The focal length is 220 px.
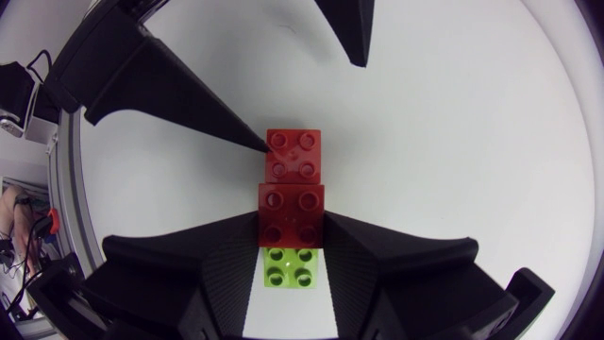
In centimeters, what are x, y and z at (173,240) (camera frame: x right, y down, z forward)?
(-3.5, 2.3, 5.1)

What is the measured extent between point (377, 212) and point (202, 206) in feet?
0.43

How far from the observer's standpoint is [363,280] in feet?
0.16

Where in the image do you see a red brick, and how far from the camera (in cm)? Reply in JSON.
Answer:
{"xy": [293, 154], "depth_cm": 11.9}

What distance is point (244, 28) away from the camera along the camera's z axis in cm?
17.4

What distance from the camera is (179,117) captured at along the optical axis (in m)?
0.06

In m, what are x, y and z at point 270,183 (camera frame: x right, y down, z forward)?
(-0.012, 0.012, 0.105)

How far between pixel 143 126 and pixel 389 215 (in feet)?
0.75

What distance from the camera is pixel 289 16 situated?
0.17m

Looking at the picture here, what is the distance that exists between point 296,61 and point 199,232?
146 mm

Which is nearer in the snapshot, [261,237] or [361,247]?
[361,247]

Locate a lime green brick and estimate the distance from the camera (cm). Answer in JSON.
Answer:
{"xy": [292, 265], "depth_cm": 11.3}

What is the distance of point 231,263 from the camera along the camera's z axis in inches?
2.38

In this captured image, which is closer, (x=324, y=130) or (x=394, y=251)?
(x=394, y=251)

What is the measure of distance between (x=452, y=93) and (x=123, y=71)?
21.1cm

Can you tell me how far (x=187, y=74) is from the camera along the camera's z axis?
0.177 feet

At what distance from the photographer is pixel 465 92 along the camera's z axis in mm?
140

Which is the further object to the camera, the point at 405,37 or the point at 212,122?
the point at 405,37

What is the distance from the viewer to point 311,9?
0.553 feet
